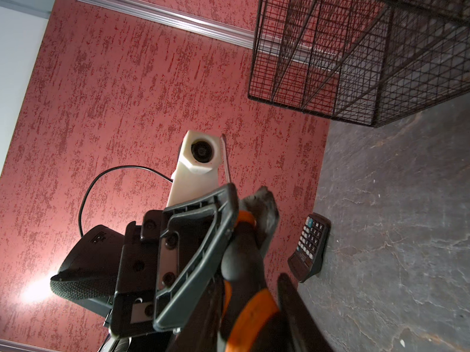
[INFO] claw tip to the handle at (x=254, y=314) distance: 2.8 centimetres
